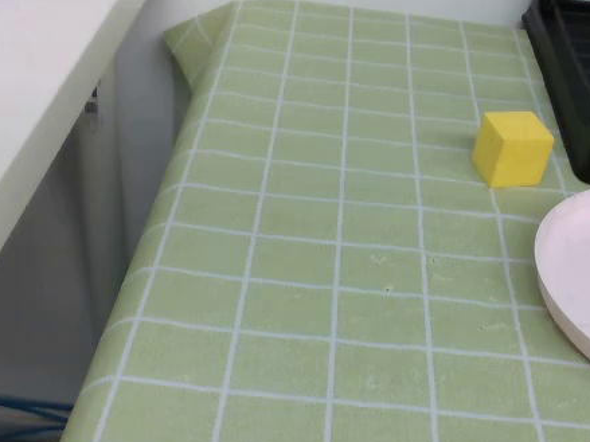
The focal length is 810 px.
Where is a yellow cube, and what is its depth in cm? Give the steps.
Pixel: (512, 151)
Edge pixels: (473, 149), (551, 149)
Span in pixels = 551 - 473 = 78 px
True span ~ 5.3 cm
Distance from the camera = focal length * true span / span in pixels = 810 * 5.3 / 78 = 55.0 cm
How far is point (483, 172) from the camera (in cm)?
55.3
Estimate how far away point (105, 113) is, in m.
0.85
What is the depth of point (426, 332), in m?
0.42
